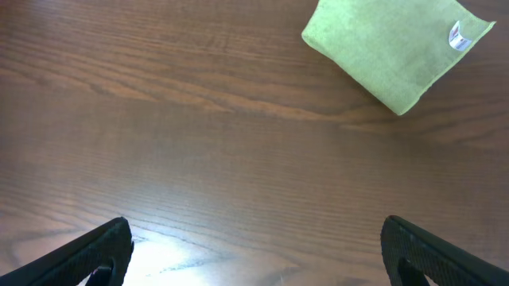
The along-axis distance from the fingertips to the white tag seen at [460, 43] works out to 29 centimetres.
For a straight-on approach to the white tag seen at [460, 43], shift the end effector 27 centimetres right and 5 centimetres up.
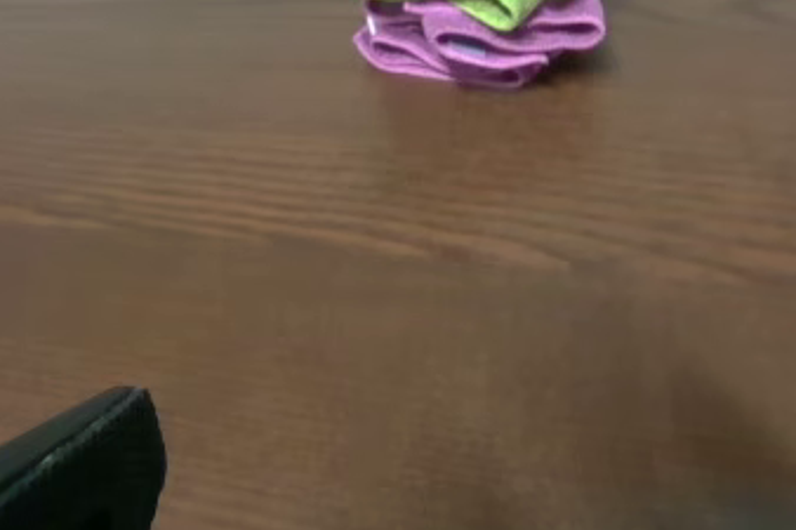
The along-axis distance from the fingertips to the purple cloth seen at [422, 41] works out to 34 centimetres.
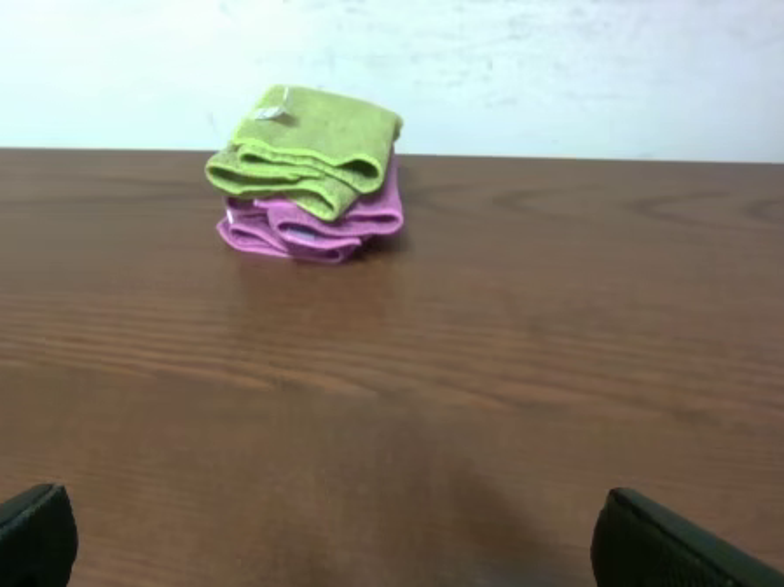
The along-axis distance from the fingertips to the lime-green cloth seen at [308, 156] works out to 33 centimetres.
